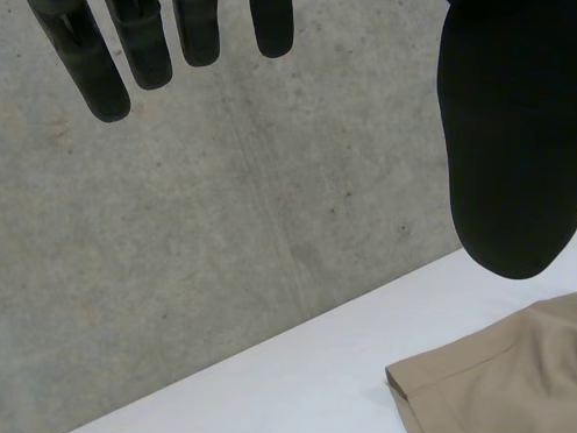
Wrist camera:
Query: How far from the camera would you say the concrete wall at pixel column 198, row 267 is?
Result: Roughly 0.700 m.
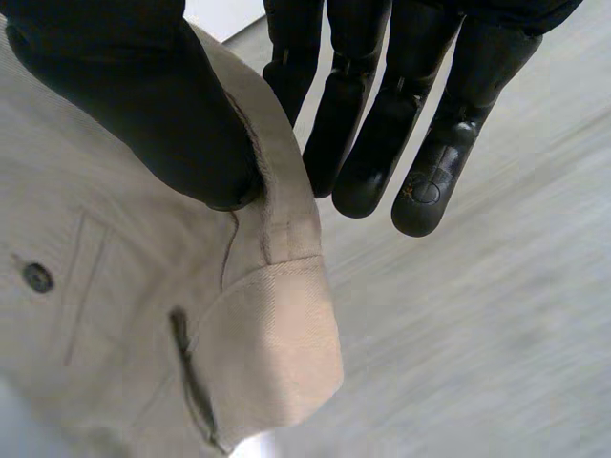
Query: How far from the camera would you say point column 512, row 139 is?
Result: Roughly 0.578 m.
